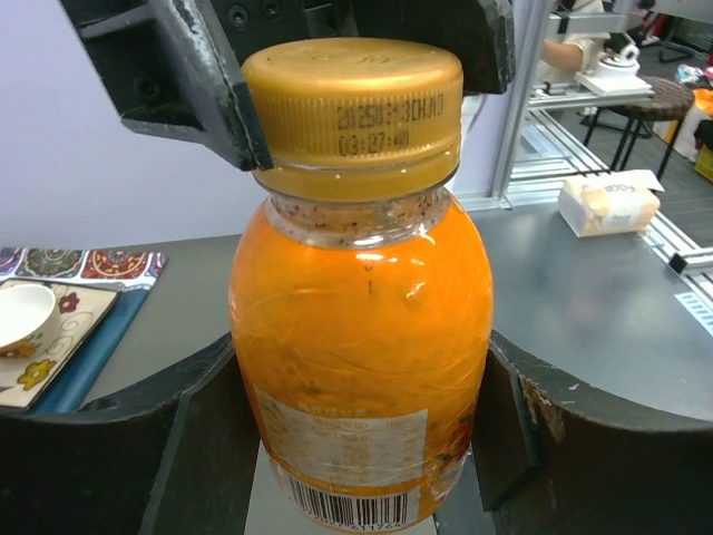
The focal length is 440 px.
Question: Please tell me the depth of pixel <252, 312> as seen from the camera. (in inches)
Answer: 3.4 inches

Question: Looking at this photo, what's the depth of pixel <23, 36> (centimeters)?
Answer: 59.2 centimeters

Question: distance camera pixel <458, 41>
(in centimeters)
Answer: 8.0 centimeters

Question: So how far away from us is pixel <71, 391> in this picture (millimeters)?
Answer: 562 millimeters

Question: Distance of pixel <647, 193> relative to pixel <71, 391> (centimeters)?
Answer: 95.2 centimeters

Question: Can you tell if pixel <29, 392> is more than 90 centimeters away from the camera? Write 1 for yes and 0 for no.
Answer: 0

